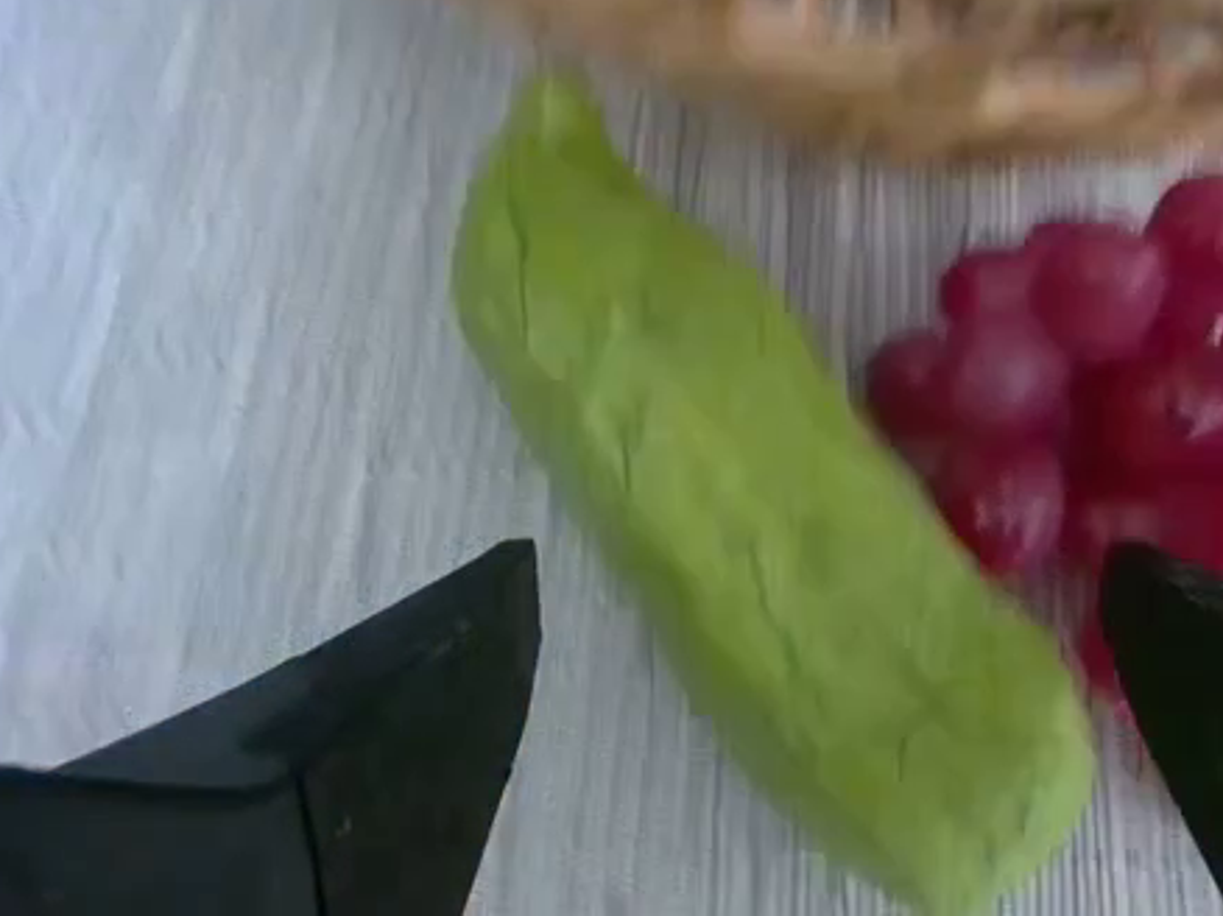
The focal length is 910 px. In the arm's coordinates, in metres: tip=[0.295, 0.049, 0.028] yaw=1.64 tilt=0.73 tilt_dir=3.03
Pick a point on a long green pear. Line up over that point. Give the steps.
Long green pear: at (732, 495)
Where the gripper would land: (837, 573)
Gap right in the image ≈ -0.013 m
Gap up in the image ≈ 0.009 m
Image right, in the arm's axes = (cos(yaw), sin(yaw)) = (cos(1.64), sin(1.64)) = (-0.069, 0.998)
Image up, in the arm's axes = (-sin(yaw), cos(yaw)) = (-0.998, -0.069)
Move = gap right × image right + gap up × image up = -0.013 × (-0.069, 0.998) + 0.009 × (-0.998, -0.069) = (-0.008, -0.014) m
Target = tip + move = (0.295, 0.049) + (-0.008, -0.014) = (0.287, 0.035) m
Distance to move = √((-0.008)² + (-0.014)²) = 0.016 m
Lined up already (within 0.02 m)? 0.016 < 0.02, so yes
